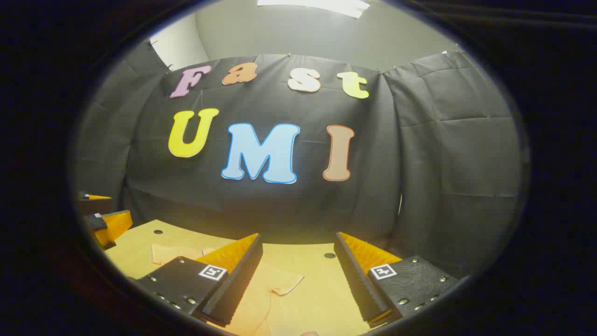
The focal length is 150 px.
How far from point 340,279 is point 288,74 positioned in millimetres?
1140

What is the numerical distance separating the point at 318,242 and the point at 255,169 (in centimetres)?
52.9

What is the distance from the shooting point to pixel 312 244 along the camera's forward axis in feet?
2.265

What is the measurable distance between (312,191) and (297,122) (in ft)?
1.255

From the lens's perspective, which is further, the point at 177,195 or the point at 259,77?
the point at 259,77

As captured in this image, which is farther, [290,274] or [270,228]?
[270,228]

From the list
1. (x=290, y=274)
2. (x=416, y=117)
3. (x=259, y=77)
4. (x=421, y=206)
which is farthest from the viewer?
(x=259, y=77)

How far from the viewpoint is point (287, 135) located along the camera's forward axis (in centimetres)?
66.9

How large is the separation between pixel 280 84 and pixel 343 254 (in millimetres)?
876

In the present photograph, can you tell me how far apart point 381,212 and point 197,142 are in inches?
40.08

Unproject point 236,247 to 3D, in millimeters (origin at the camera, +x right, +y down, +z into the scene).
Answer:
(-53, 73, 105)

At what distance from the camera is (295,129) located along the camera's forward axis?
67.5 cm

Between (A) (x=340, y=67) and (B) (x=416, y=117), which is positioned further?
(A) (x=340, y=67)

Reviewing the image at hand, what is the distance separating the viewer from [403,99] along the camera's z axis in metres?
0.611

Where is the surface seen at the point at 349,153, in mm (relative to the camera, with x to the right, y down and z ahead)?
(250, -104, 712)

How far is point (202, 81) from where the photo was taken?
60.7 centimetres

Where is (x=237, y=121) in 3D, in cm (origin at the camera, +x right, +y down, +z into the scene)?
(-30.6, -28.4, 65.5)

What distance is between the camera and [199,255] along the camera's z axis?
0.403 metres

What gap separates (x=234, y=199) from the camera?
627 millimetres

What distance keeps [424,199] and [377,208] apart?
0.260m

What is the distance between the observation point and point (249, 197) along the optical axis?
2.098 feet

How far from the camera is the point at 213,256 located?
8.3cm

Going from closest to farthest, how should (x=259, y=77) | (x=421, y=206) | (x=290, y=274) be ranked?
1. (x=290, y=274)
2. (x=421, y=206)
3. (x=259, y=77)
